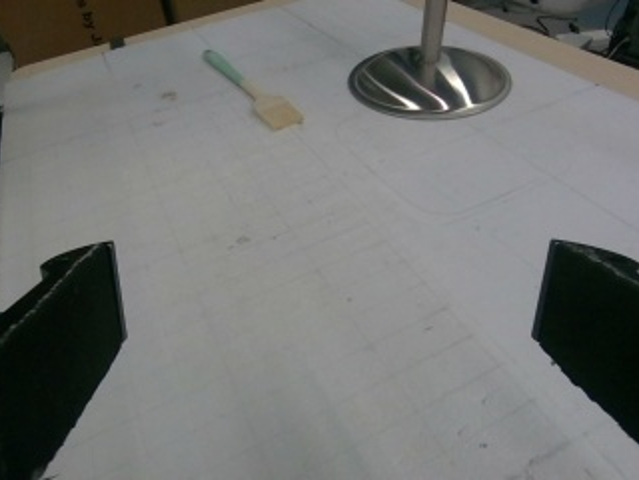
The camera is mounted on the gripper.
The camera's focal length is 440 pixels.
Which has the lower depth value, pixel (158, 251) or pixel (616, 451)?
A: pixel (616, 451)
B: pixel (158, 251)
A
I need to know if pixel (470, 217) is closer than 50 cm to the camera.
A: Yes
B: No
A
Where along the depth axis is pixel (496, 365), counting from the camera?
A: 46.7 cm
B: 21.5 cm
B
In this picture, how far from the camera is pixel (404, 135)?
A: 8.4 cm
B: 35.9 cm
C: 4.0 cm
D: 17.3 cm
B
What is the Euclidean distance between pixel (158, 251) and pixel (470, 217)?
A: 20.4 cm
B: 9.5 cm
A
